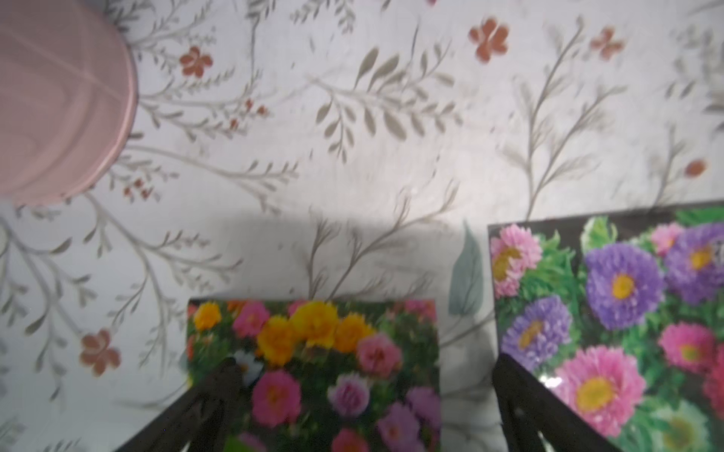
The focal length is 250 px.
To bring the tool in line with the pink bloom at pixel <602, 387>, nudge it right.
